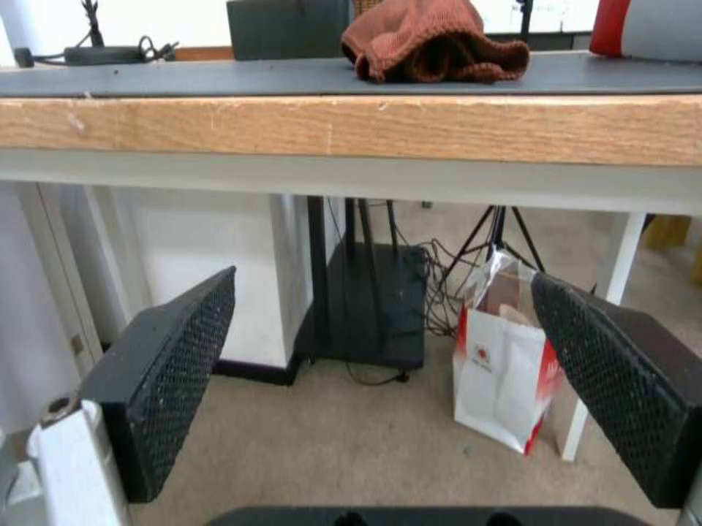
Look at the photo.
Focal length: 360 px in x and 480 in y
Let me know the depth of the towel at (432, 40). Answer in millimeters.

211 millimeters.

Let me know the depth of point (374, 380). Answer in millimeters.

1178 millimeters.

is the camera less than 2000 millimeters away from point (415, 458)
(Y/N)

Y.

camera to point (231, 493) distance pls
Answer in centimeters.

93.9 centimeters.

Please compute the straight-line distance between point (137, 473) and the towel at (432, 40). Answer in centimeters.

21.4 centimeters.

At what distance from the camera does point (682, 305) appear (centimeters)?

143.6 centimeters.

